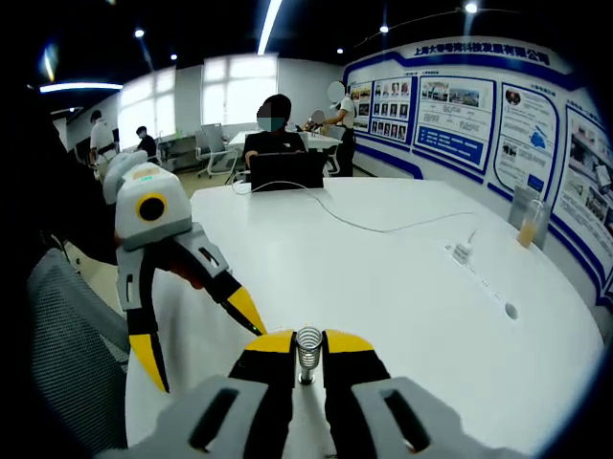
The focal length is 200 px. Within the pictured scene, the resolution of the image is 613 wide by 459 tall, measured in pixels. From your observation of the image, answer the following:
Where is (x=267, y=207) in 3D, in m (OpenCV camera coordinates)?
(-0.106, -0.072, 0.496)

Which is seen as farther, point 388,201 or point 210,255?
point 388,201

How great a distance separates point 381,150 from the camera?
3.070 meters

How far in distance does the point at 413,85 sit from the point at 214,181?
136.61 inches

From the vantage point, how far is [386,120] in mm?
2727

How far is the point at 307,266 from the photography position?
319mm

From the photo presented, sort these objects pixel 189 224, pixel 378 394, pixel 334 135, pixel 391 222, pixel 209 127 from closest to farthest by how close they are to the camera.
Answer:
pixel 378 394
pixel 189 224
pixel 391 222
pixel 209 127
pixel 334 135

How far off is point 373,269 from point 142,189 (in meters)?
0.321

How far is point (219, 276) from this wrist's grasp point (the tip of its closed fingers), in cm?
9.4

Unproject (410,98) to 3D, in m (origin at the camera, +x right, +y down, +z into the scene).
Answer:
(1.418, -1.947, 2.096)

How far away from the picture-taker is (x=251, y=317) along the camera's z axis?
15.1 centimetres

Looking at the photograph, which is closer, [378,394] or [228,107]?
[378,394]

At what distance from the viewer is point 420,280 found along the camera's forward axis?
29.3cm

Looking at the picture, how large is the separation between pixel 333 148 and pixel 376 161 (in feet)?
5.101

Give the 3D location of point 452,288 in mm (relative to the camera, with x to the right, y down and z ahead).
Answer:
(244, 88, 274)

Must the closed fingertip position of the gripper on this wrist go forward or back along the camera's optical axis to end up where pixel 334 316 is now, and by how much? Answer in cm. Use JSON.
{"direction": "forward", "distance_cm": 11.3}

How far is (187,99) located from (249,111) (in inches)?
59.42

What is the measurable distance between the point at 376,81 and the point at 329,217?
11.880 ft

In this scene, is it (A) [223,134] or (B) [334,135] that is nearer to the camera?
(B) [334,135]

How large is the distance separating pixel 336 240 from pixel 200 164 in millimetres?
4433

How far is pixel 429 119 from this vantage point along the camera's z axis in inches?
75.28

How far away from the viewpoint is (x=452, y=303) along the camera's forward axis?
0.247m

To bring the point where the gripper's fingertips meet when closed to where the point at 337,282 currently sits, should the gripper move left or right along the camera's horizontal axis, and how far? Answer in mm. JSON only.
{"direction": "right", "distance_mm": 37}

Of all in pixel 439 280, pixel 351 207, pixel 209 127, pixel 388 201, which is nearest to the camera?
pixel 439 280

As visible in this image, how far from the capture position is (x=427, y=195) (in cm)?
66.3

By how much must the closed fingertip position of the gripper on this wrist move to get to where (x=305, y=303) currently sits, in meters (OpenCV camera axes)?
(-0.010, 0.026, 0.130)

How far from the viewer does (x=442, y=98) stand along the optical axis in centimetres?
160.0
